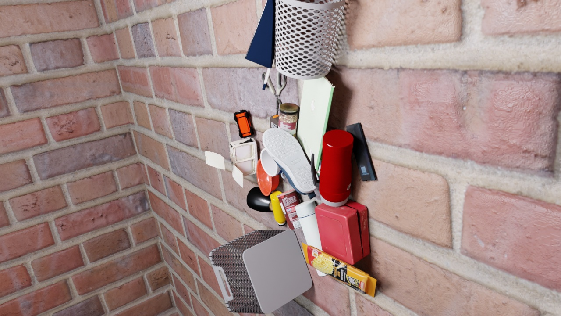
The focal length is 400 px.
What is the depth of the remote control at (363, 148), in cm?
101.4
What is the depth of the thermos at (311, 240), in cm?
125.0
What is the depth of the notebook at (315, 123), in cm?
108.5
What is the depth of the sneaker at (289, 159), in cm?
117.9
